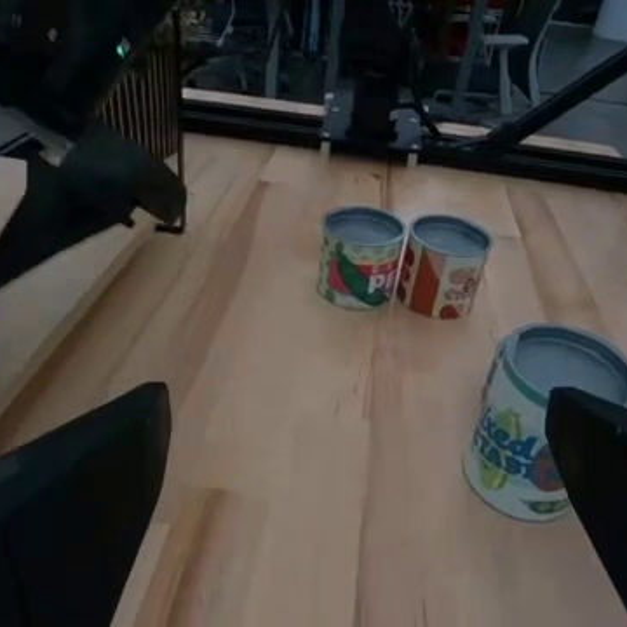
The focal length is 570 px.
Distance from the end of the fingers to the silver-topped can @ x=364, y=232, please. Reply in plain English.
Roughly 335 millimetres.
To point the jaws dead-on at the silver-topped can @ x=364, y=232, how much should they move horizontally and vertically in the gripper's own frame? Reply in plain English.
Go 23 millimetres to the right and 30 millimetres down.
